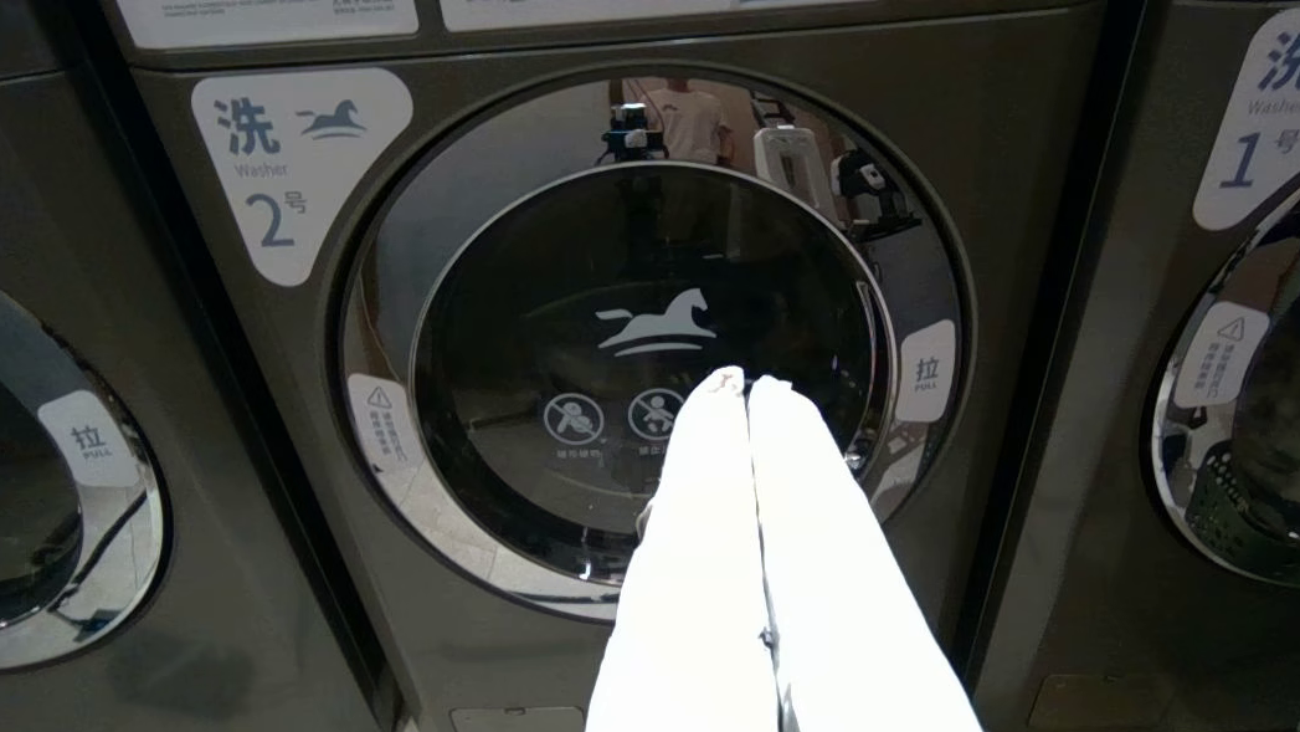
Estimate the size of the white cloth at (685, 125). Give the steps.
True size ≈ 5.4 cm
Edge pixels: (651, 123), (728, 129)
Apparent size = √((728 − 651)² + (129 − 123)²) = 77 px
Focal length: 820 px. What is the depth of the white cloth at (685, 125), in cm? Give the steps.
Depth = focal length × true size / apparent size = 820 × 5.4 / 77 = 57.5 cm
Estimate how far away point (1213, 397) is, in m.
0.705
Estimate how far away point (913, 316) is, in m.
0.676
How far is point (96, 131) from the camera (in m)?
0.589
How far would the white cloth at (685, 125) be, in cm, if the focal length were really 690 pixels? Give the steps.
Depth = focal length × true size / apparent size = 690 × 5.4 / 77 = 48.4 cm
